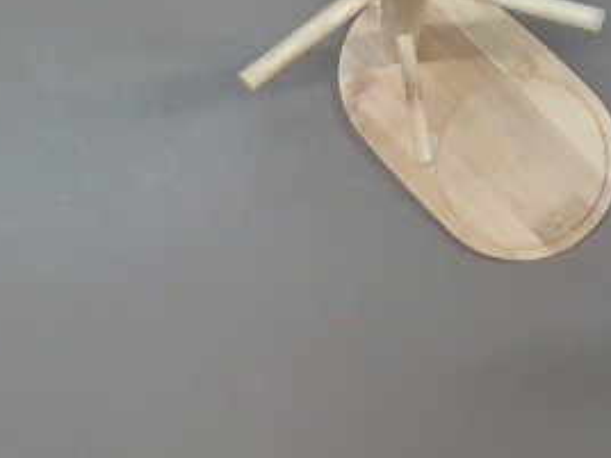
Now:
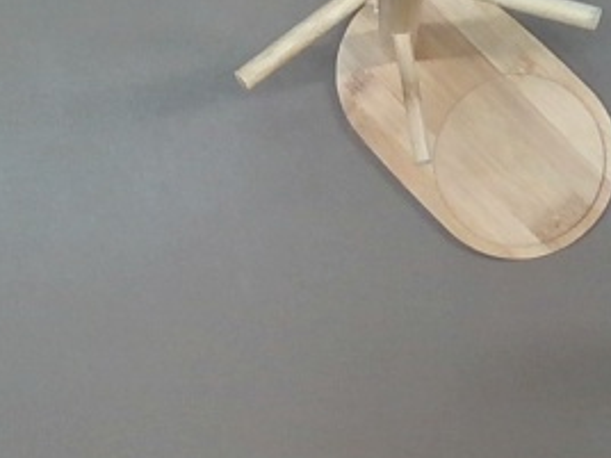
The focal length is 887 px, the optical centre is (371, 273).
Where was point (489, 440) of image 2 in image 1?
[490, 442]
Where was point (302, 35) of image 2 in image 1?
[305, 36]
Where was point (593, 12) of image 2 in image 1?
[597, 14]
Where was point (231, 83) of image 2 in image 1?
[234, 83]
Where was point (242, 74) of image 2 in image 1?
[246, 74]
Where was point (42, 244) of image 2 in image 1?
[44, 245]
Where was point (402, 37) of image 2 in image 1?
[405, 39]
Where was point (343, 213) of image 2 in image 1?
[345, 214]
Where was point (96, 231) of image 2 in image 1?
[98, 231]
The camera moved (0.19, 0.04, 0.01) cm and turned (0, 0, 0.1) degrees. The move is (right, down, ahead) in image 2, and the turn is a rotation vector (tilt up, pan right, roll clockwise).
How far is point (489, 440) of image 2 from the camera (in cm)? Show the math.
In image 1: (490, 442)
Lens distortion: small
Without the rotation = (490, 442) rotated by (0, 0, -0.1) degrees = (490, 442)
Disparity in y = 442 - 440 = 2 px, too small to triangulate
Depth ≈ 64.4 cm
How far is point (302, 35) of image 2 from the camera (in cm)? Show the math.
In image 1: (305, 36)
Lens distortion: small
Without the rotation = (305, 36) rotated by (0, 0, -0.1) degrees = (305, 36)
Disparity in x = 305 - 302 = 3 px, too small to triangulate
Depth ≈ 36.8 cm
